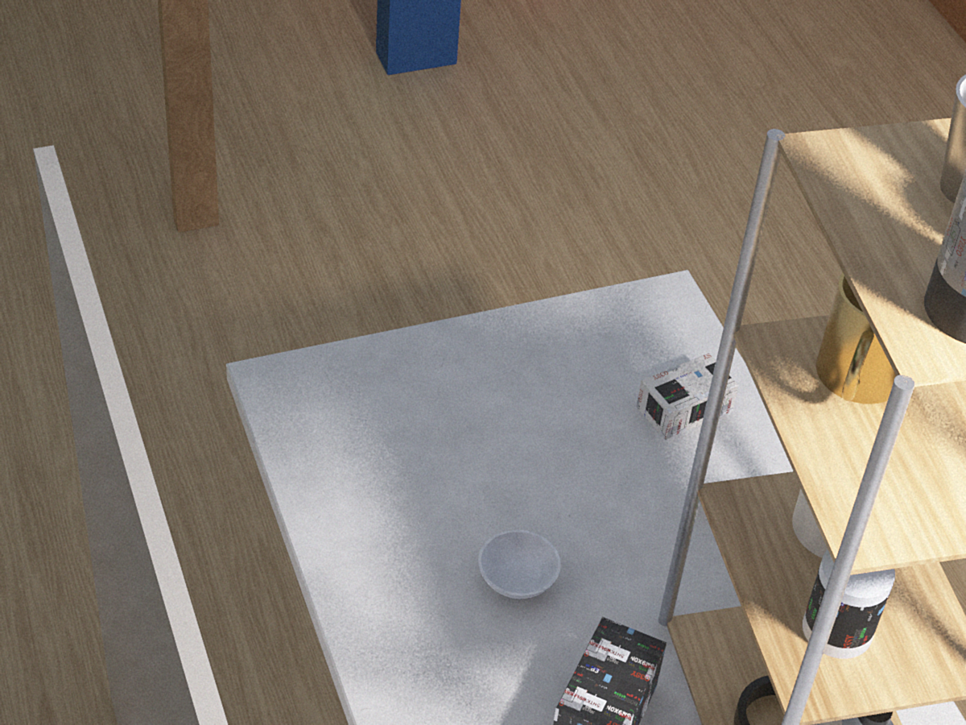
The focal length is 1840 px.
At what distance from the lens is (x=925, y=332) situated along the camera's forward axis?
50.76 inches

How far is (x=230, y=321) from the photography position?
3.01 metres

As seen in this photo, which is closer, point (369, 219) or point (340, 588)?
point (340, 588)

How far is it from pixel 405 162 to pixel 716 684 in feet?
5.52

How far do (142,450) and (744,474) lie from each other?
29.72 inches

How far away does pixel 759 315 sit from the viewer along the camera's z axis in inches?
122.26

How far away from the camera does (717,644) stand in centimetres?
186.7

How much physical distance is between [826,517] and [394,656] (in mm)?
561

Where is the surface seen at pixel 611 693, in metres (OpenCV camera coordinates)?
(0.121, 0.311, 1.732)

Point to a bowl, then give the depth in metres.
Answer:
(519, 563), 1.924 metres

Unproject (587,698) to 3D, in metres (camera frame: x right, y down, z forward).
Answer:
(0.098, 0.316, 1.726)

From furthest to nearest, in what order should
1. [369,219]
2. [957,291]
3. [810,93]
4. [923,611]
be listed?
[810,93] → [369,219] → [923,611] → [957,291]

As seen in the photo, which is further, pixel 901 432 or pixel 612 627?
pixel 612 627

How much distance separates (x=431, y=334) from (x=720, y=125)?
4.780ft

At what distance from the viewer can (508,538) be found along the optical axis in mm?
1924

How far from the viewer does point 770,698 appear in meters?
1.82

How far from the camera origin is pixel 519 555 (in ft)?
6.33

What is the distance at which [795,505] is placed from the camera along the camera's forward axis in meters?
1.73
